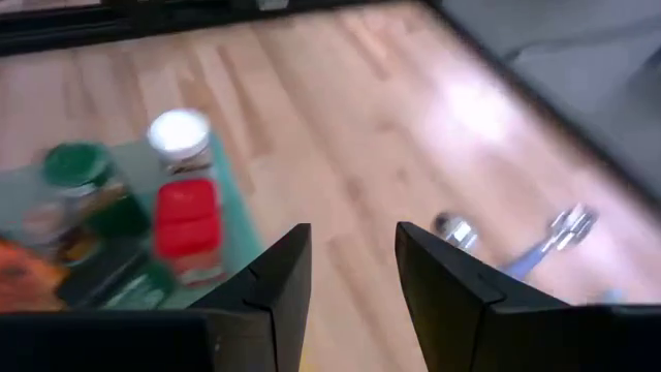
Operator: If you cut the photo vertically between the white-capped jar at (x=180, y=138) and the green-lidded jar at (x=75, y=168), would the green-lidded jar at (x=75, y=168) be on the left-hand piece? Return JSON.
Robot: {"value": "yes"}
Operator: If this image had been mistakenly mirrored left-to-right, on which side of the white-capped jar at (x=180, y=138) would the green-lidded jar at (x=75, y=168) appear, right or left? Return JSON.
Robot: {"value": "right"}
